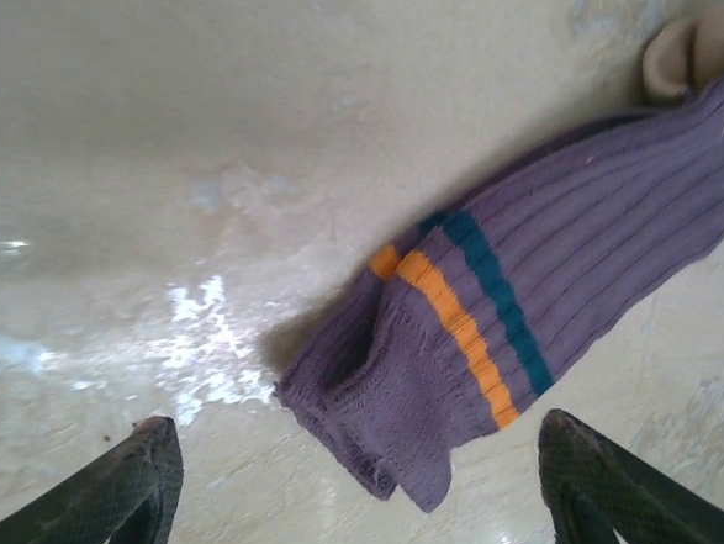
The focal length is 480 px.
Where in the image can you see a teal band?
(497,286)

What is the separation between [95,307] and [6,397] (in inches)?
1.33

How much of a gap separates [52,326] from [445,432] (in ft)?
0.43

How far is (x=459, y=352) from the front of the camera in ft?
0.54

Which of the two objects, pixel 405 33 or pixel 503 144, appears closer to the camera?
pixel 405 33

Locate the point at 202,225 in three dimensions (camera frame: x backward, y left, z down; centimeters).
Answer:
(-12.9, 4.3, -1.3)

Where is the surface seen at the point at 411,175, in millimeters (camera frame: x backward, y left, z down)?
(-150, -15, -30)

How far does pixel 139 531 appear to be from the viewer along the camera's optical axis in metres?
0.08

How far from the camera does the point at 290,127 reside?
0.13 metres

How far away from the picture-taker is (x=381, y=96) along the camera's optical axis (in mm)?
137

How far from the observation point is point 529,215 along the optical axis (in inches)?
6.30

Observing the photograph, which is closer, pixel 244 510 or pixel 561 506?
pixel 561 506

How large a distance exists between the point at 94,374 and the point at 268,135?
0.269ft

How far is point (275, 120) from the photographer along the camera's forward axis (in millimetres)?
127

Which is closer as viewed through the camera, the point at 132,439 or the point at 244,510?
the point at 132,439

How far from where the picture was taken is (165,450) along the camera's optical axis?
0.09 m

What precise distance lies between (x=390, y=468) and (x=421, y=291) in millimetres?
60

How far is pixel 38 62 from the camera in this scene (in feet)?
0.34
